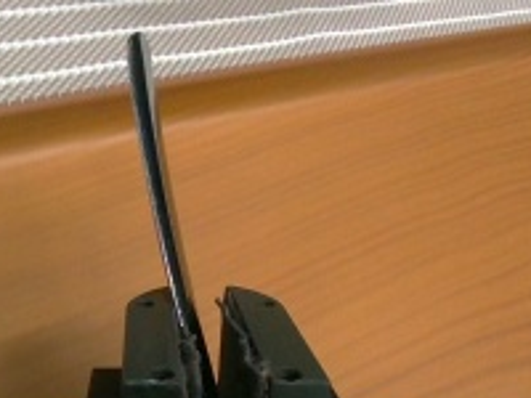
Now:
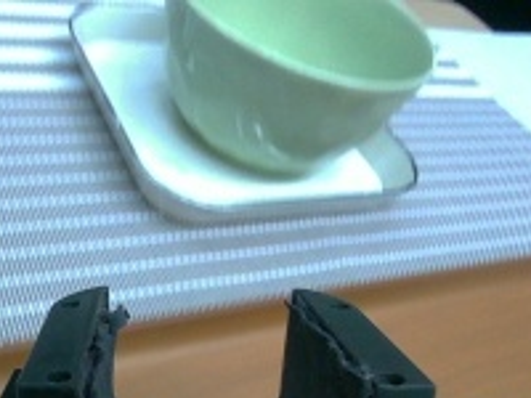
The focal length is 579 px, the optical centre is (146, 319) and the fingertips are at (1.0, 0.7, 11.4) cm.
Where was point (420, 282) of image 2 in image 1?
[400, 53]
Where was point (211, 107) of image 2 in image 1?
out of view
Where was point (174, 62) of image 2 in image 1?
out of view
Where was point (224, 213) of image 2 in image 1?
out of view
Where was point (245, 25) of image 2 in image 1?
out of view
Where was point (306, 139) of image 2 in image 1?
out of view
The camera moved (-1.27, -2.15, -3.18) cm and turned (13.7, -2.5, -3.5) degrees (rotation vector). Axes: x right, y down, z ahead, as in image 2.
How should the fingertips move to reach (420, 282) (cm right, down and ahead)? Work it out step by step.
Match in image 1: (400, 53)
Lens distortion: small
Without the rotation = (400, 53) rotated by (-13.7, 2.5, 3.5) degrees = (422, 219)
Parallax in y = 219 − 282 = -63 px
Pixels from centre = 219 − 319 = -100 px
Depth = (focal length × move down − pixels from centre × move ahead) ÷ parallax = (579 × (-2.15) − (-100) × (-3.18)) ÷ (-63) = (-1244.85 − 318) ÷ (-63) = -1562.85 ÷ (-63) = 24.8 cm
Right of the camera = (x − centre x) × depth ÷ focal length = (420 − 146) × 24.8 ÷ 579 = 11.7 cm
Down from the camera = (y − centre y) × depth ÷ focal length = (282 − 319) × 24.8 ÷ 579 = -1.6 cm
Offset = (right, down, depth) − fingertips = (11.7, -1.6, 24.8) − (1.0, 0.7, 11.4) = (10.7, -2.3, 13.4) cm
Would closing now pinch that exact spot? no
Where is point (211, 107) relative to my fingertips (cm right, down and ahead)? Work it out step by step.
Match in image 1: out of view, so can't triangulate
Depth by eye ≈ 23.9 cm
Right of the camera = (x − centre x) × depth ÷ focal length = (211 − 146) × 23.9 ÷ 579 = 2.7 cm
Down from the camera = (y − centre y) × depth ÷ focal length = (107 − 319) × 23.9 ÷ 579 = -8.8 cm
Offset = (right, down, depth) − fingertips = (2.7, -8.8, 23.9) − (1.0, 0.7, 11.4) = (1.7, -9.5, 12.5) cm
Would closing now pinch that exact spot? no
